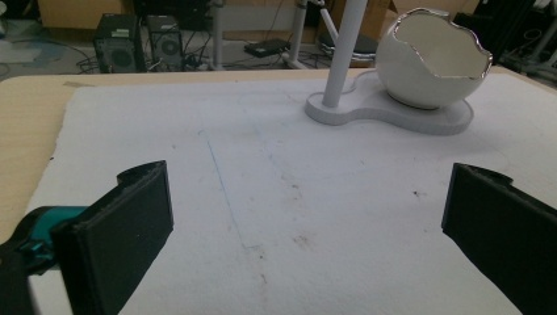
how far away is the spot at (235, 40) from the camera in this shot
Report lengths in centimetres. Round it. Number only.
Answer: 245
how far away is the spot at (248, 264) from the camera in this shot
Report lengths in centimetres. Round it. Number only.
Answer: 19
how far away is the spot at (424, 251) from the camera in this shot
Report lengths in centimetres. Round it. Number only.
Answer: 22
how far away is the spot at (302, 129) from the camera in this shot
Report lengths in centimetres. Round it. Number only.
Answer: 33
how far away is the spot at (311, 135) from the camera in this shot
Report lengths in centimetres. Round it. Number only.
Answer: 32
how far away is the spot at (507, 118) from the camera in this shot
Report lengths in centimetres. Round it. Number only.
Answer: 43
